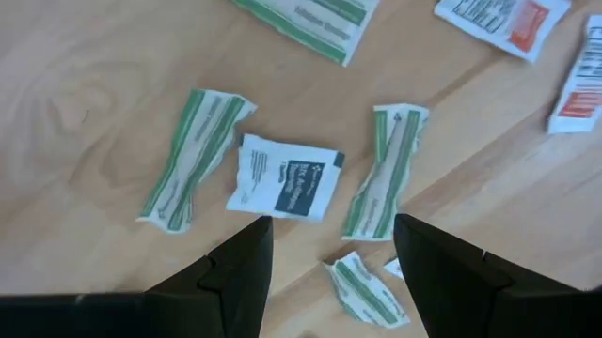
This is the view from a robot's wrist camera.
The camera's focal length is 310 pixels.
Q1. To push the white antiseptic packet located at (578, 111) toward the small pale packet located at (400, 118), which side of the white antiseptic packet located at (578, 111) does my hand go on, left or right, from the camera's view?
A1. right

Q2. Scanning the image column by column from right to left, which do you reach first, the small pale packet located at (400, 118) or the white antiseptic packet located at (578, 111)?
A2. the white antiseptic packet

